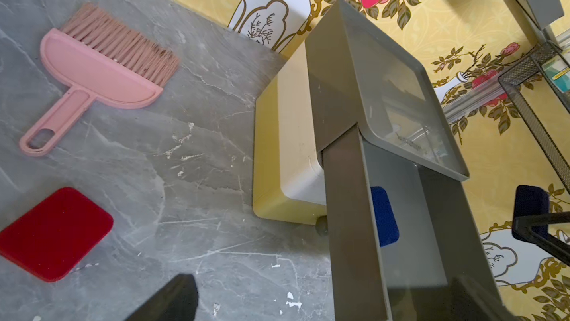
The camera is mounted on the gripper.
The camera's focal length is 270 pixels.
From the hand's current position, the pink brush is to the left.
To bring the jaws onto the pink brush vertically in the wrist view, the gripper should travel 12 mm up.
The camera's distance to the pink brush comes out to 328 mm.
